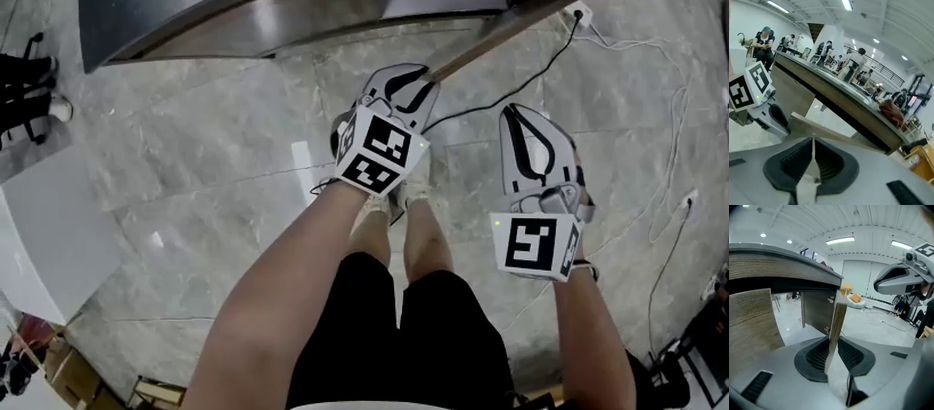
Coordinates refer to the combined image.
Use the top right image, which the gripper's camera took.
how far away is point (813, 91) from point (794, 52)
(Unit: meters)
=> Around 3.768 meters, point to point.
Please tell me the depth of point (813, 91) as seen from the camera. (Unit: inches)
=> Roughly 12.5 inches.
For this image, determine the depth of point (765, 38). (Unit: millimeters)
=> Its depth is about 1011 millimeters.
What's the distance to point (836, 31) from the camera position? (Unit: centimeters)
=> Depth: 256.1 centimeters.
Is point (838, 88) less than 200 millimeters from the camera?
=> No
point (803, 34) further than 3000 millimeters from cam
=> Yes
